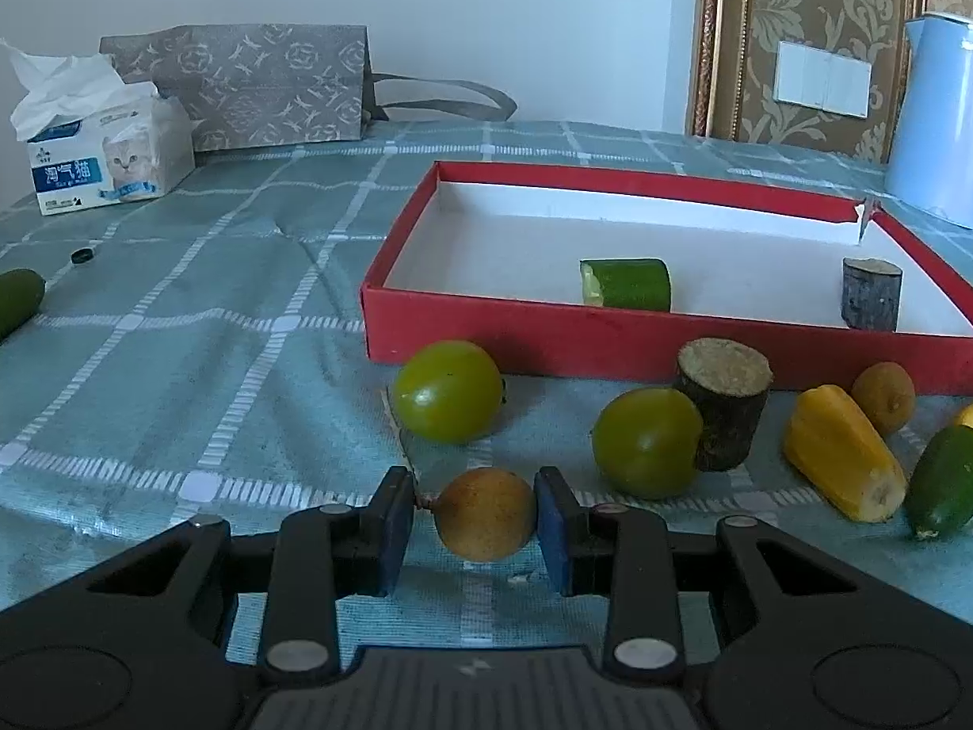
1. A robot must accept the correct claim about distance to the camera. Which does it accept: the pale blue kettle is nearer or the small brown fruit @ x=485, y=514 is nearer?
The small brown fruit is nearer.
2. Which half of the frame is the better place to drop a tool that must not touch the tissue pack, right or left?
Right.
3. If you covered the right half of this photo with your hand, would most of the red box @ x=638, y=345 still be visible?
No.
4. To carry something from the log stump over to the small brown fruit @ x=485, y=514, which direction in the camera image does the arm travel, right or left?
Left.
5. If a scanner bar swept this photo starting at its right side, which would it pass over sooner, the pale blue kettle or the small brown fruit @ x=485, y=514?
The pale blue kettle.
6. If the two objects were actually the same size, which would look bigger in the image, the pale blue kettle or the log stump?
The log stump.
